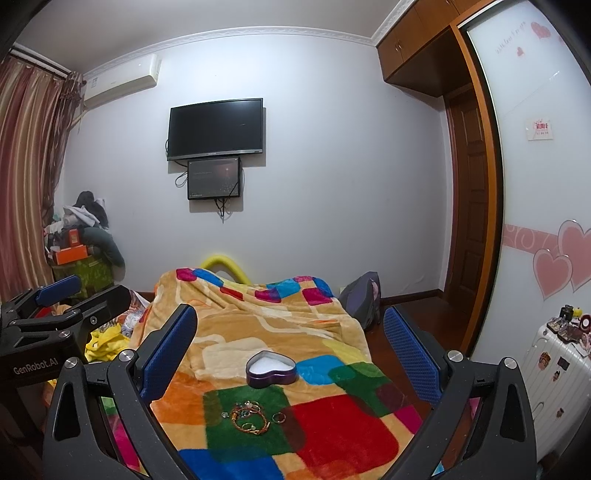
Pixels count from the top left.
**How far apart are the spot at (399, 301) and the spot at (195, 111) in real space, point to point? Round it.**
8 feet

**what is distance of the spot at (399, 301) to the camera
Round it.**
6 feet

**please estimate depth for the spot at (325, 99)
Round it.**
5 feet

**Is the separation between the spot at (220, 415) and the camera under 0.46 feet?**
no

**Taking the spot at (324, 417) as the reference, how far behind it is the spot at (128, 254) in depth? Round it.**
4 feet

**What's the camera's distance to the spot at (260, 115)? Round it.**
5 feet

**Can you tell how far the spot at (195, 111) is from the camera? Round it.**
5 feet

